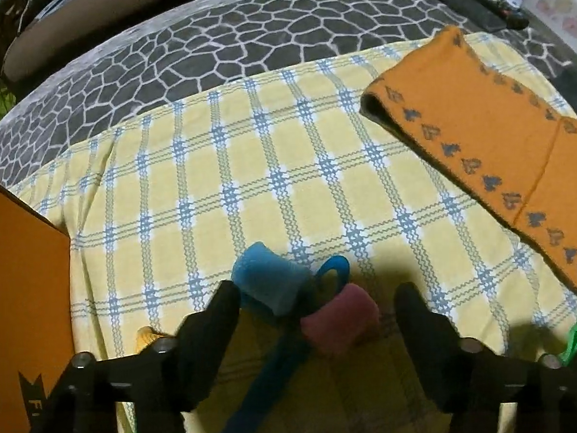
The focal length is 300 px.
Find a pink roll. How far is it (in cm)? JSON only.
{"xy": [340, 319], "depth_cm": 12.0}
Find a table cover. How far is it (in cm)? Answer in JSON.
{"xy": [203, 39], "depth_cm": 24.5}
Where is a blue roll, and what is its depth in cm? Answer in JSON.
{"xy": [265, 280], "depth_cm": 12.3}
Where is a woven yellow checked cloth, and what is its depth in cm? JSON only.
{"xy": [270, 169], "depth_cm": 17.2}
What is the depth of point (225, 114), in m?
0.19
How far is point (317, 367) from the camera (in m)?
0.13
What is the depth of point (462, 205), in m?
0.16
